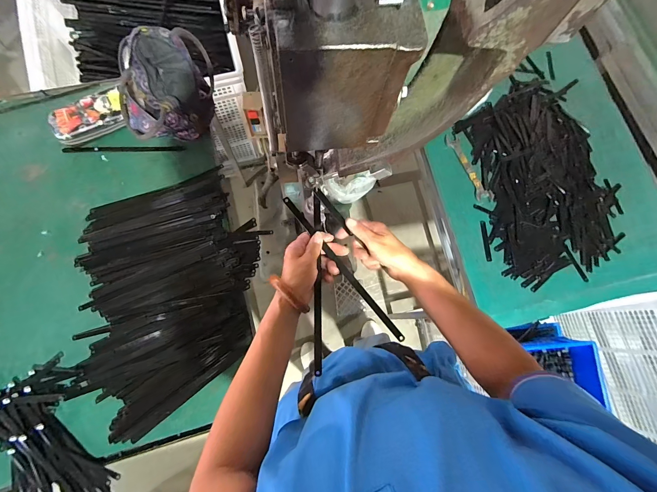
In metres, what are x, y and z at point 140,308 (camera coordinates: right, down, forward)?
(-0.440, 0.146, 0.691)

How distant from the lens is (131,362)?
2.208 feet

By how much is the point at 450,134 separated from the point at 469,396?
67.2 centimetres

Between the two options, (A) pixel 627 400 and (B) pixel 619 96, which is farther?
(A) pixel 627 400

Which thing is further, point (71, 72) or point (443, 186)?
point (71, 72)

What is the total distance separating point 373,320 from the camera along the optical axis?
1503mm

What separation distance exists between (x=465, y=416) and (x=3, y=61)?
2792 mm

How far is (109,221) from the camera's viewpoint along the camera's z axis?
74.0cm

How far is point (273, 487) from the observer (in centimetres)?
27.4

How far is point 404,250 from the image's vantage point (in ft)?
1.463

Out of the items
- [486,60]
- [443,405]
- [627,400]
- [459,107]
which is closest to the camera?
[486,60]

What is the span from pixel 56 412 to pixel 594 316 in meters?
1.884

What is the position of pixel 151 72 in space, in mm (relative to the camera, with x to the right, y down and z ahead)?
(-436, -428, 729)

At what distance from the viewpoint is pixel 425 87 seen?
0.273 m

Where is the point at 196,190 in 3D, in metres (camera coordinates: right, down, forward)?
(-0.341, -0.145, 0.768)

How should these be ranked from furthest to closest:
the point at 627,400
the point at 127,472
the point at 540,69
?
the point at 127,472 > the point at 627,400 > the point at 540,69

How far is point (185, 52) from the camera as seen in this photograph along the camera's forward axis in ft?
2.340

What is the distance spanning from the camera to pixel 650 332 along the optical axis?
109.5 cm

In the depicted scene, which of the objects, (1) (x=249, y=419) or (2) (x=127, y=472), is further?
(2) (x=127, y=472)

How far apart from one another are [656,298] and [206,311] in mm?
1506

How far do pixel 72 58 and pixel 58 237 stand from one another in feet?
3.411

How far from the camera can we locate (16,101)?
80.2cm

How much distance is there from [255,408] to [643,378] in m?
1.545
